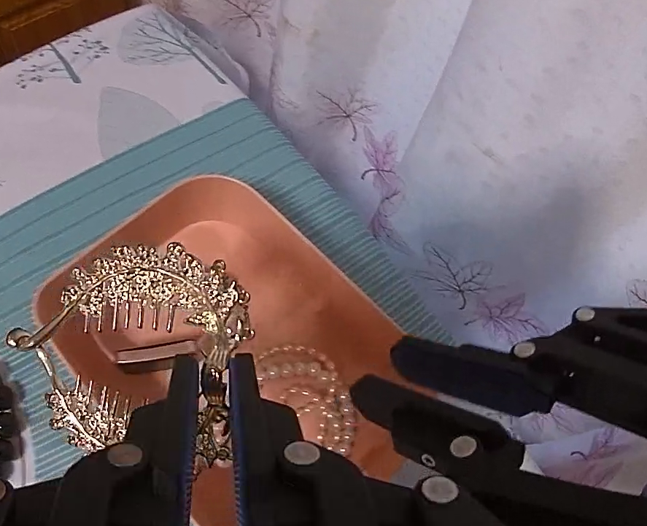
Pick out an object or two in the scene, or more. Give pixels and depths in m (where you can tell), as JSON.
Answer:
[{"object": "small dark-edged box", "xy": [153, 351], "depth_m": 0.215}, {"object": "copper-pink rectangular tray", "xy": [300, 238], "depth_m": 0.226}, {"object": "ornate gold hair comb crown", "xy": [153, 296], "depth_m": 0.129}, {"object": "white pearl necklace", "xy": [315, 391]}]

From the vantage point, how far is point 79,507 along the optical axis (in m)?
0.06

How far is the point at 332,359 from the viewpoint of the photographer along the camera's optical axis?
24.7 cm

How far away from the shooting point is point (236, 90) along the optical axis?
0.32 m

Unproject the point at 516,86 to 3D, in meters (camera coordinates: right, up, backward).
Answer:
(0.126, 0.105, -0.248)

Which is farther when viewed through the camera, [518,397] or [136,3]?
[136,3]

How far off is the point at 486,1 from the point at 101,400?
0.960ft

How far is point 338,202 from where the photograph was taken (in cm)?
29.7

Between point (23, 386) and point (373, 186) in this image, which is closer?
point (23, 386)

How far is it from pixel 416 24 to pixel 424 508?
382 mm

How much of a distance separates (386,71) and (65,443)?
1.433 feet

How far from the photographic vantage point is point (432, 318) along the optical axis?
10.87 inches

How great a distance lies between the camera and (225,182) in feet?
0.77

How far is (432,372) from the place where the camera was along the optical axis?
0.15 metres

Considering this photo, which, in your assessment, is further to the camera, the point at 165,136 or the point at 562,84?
the point at 165,136

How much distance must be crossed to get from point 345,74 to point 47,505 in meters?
0.47

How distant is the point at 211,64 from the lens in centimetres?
32.9

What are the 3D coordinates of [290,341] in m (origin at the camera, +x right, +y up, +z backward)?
(-0.018, -0.044, -0.248)
